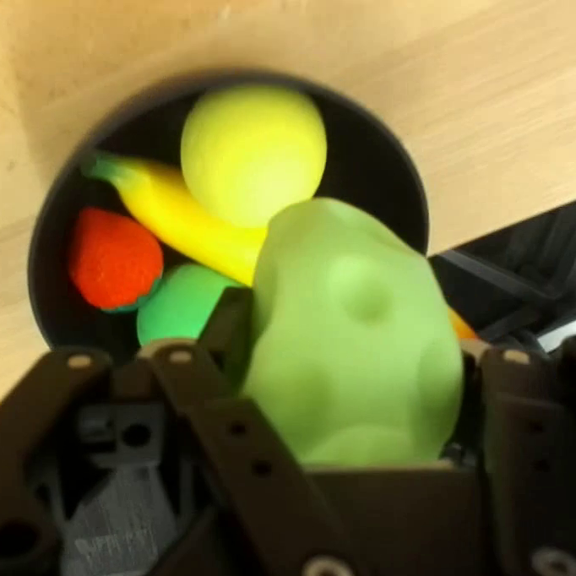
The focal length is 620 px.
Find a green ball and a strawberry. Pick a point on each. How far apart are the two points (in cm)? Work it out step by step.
Green ball: at (187, 305), depth: about 29.7 cm
Strawberry: at (115, 257), depth: about 30.1 cm
Difference across the image: about 4.2 cm
Depth difference = 30.1 - 29.7 = 0.4 cm
Straight-line distance = sqrt(difference across the image^2 + depth difference^2) = sqrt(4.2^2 + 0.4^2) = 4.2 cm
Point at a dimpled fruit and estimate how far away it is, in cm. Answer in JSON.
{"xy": [355, 338], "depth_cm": 13.4}
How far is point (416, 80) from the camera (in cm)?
29.5
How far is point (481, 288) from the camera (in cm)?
139.8
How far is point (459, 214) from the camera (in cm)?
34.2
